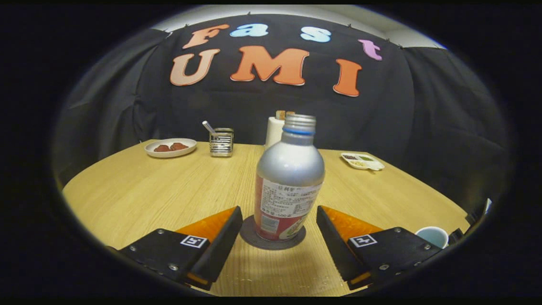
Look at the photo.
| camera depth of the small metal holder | 50.7 cm |
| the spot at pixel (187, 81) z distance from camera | 73.1 cm |
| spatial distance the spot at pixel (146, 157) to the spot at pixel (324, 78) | 92.7 cm |
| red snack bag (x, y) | Can't see any red snack bag |
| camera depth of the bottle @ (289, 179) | 13.3 cm |
